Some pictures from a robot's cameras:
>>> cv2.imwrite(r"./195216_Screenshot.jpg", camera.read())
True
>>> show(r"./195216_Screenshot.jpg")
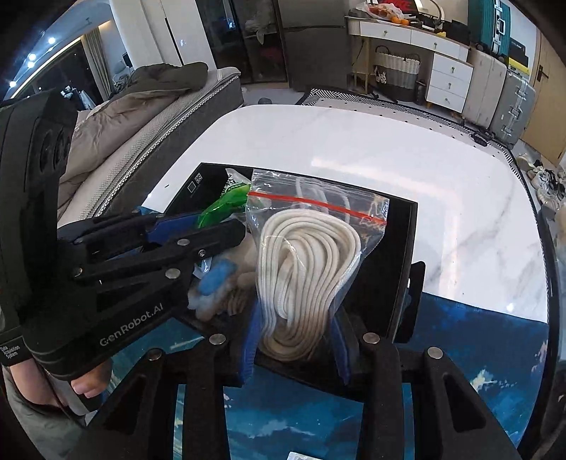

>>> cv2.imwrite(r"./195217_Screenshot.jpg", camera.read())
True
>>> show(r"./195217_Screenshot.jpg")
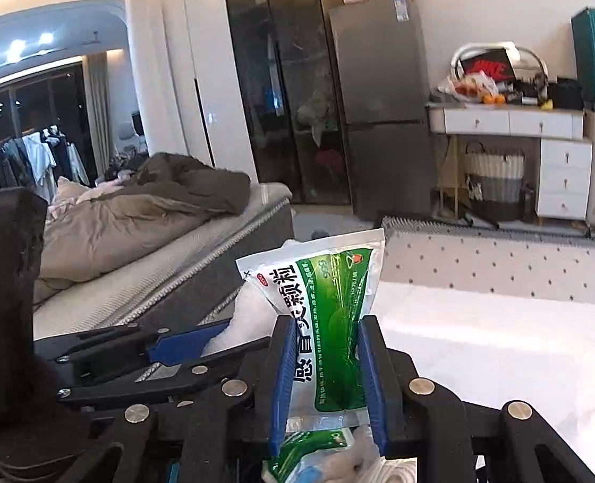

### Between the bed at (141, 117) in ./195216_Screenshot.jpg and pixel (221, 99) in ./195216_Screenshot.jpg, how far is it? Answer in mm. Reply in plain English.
roughly 405 mm

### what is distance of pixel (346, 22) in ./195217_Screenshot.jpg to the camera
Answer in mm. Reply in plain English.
Somewhere near 1547 mm.

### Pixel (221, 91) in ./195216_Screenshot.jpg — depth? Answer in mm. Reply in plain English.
It's 823 mm away.

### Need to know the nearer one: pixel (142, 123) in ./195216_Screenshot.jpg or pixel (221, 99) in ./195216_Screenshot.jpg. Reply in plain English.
Pixel (142, 123) in ./195216_Screenshot.jpg.

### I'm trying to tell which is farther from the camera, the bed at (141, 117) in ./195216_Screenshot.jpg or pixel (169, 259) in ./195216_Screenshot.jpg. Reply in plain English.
The bed at (141, 117) in ./195216_Screenshot.jpg, it's more distant.

